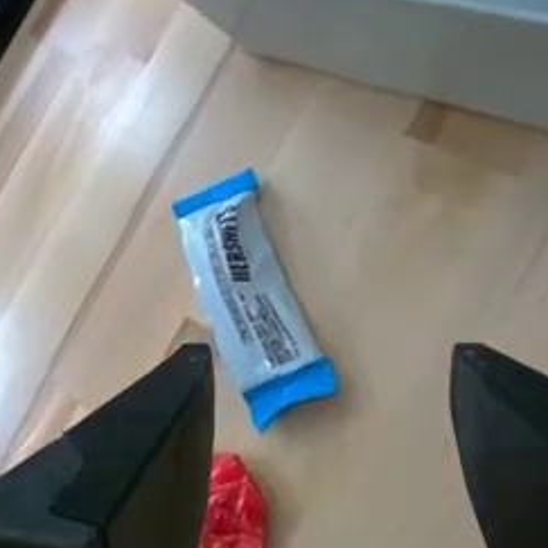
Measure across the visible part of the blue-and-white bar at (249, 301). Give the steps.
Actual span: about 3.1 cm
Opposite edges: (206, 319), (290, 285)
Span in pixels = sqrt((290 - 206)^2 + (319 - 285)^2) = 91 px
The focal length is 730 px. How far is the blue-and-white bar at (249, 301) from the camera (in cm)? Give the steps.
Depth = focal length * actual span / span in pixels = 730 * 3.1 / 91 = 24.9 cm
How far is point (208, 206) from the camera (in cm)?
27.2
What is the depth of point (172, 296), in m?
0.284
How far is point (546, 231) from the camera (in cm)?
22.6
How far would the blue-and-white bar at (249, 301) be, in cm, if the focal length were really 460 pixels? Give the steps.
Depth = focal length * actual span / span in pixels = 460 * 3.1 / 91 = 15.7 cm
